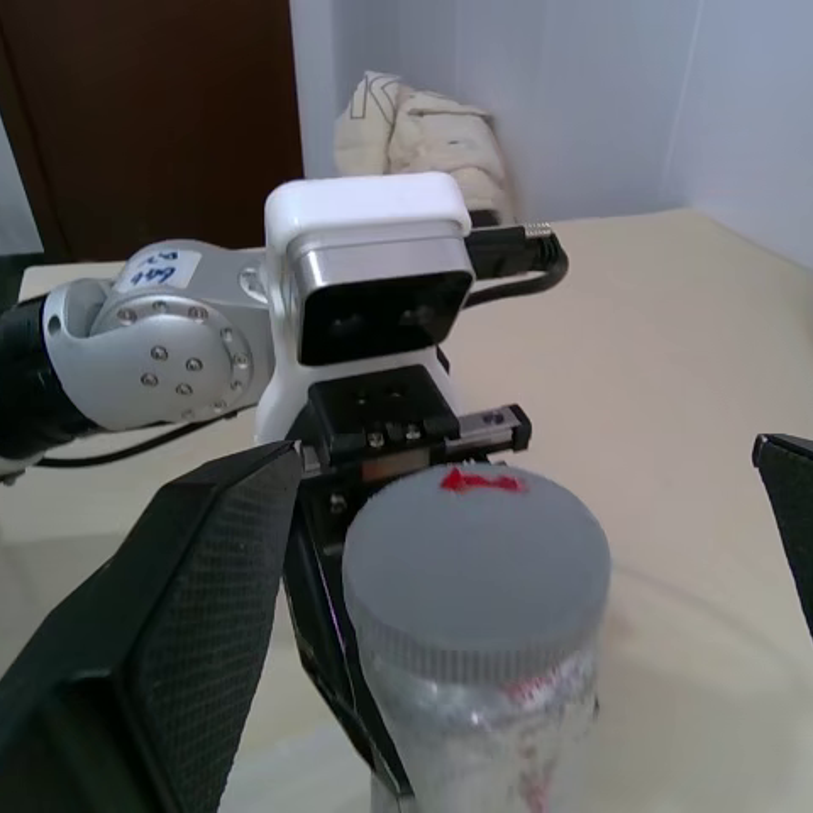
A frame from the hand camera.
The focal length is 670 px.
Work out how far the lid is from the camera's viewpoint.
[a] 22.2 cm
[b] 11.6 cm
Answer:
b
What gripper opening do I need for the lid?
[a] 2.6 cm
[b] 4.6 cm
Answer:
b
